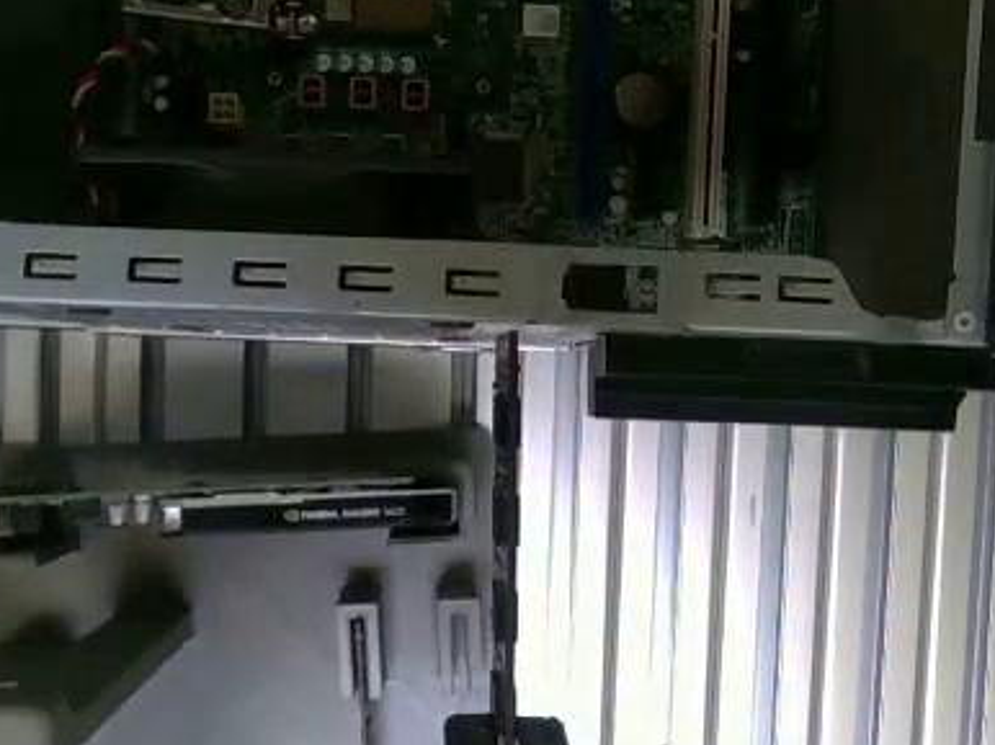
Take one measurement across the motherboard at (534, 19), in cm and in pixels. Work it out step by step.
True size ~ 24.5 cm
Edges: (117, 5), (823, 29)
Apparent size = sqrt((823 - 117)**2 + (29 - 5)**2) = 706 px
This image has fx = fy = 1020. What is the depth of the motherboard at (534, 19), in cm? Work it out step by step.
Depth = focal length * true size / apparent size = 1020 * 24.5 / 706 = 35.4 cm
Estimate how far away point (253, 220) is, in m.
0.23
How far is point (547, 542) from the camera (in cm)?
38.2
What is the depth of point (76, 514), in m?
0.32
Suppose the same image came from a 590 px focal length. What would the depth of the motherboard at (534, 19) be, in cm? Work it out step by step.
Depth = focal length * true size / apparent size = 590 * 24.5 / 706 = 20.5 cm
